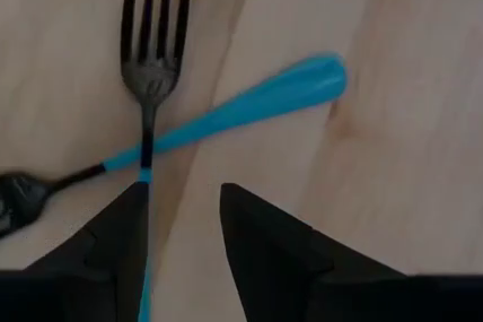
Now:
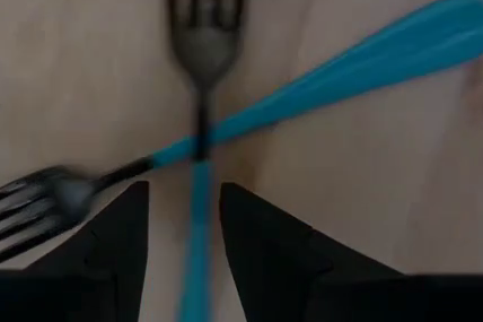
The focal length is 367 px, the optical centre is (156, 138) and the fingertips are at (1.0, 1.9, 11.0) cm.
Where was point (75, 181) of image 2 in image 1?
[32, 183]
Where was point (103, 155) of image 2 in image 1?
[55, 162]
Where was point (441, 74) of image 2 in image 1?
[313, 109]
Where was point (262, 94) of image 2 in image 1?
[191, 116]
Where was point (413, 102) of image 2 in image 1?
[295, 128]
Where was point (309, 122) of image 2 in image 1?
[225, 140]
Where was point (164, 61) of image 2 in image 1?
[115, 87]
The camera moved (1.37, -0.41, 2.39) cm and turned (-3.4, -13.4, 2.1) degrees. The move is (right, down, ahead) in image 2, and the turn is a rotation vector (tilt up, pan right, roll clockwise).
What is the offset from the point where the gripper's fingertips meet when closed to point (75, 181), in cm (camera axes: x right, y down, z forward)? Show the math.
In image 1: (32, 183)
Lens distortion: small
Without the rotation = (32, 183) rotated by (3.4, 13.4, -2.1) degrees = (124, 162)
Parallax in x = 124 − 75 = 49 px
Pixels from centre = 124 − 156 = -32 px
Depth = (focal length × move right − pixels from centre × move ahead) / parallax = (367 × 1.37 − (-32) × 2.39) / 49 = (502.79 − (-76.48)) / 49 = 579.27 / 49 = 11.8 cm
Right of the camera = (x − centre x) × depth / focal length = (75 − 156) × 11.8 / 367 = -2.6 cm
Down from the camera = (y − centre y) × depth / focal length = (181 − 138) × 11.8 / 367 = 1.4 cm
Offset = (right, down, depth) − fingertips = (-2.6, 1.4, 11.8) − (1.0, 1.9, 11.0) = (-3.6, -0.5, 0.8) cm
If I closed now, would that point be between the fingertips? maybe
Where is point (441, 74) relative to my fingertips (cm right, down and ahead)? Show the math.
In image 1: (313, 109)
Lens distortion: small, but there's too little parallax to triangulate reliably
Depth ≈ 10.1 cm
Right of the camera ≈ 8.0 cm
Down from the camera ≈ -1.8 cm
Offset = (right, down, depth) − fingertips = (8.0, -1.8, 10.1) − (1.0, 1.9, 11.0) = (7.0, -3.7, -0.9) cm
If I closed now, would that point be between the fingertips? no
